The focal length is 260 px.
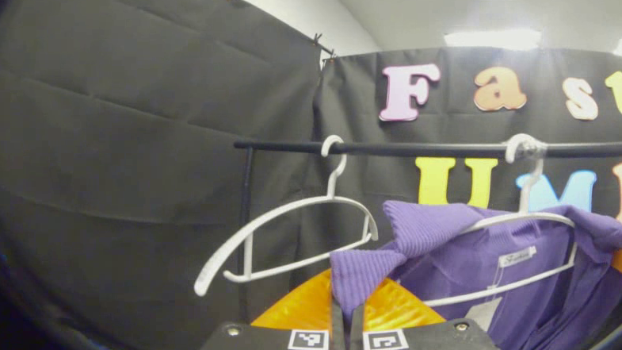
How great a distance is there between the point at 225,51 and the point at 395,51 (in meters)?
0.85

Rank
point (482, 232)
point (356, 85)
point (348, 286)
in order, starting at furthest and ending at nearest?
point (356, 85) → point (482, 232) → point (348, 286)

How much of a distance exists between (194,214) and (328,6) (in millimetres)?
2114

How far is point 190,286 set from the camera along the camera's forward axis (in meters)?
0.79

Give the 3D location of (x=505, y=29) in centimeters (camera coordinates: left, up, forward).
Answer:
(-215.1, 175.6, 172.5)

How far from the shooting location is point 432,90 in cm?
98.0

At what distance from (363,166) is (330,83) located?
1.771 ft

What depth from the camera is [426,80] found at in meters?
1.00

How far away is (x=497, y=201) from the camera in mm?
747

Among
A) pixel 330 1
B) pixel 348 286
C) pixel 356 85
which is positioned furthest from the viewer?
pixel 330 1

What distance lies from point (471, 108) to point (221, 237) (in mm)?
1159

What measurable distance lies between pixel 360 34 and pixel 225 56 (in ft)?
6.57

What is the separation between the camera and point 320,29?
1.68 metres

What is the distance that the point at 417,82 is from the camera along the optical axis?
3.331 feet

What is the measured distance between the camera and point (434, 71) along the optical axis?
0.97 metres

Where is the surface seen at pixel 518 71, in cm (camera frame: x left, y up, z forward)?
(-91.9, 48.9, 74.9)

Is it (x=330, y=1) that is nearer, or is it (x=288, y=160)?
(x=288, y=160)

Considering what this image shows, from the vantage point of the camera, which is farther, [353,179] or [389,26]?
[389,26]

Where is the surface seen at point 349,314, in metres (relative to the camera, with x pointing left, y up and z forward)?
(-0.014, -0.074, 0.099)

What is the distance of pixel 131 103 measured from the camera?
2.110 ft

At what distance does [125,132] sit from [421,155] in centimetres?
82.4

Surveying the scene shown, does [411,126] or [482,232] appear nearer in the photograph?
[482,232]

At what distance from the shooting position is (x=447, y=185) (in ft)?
2.91
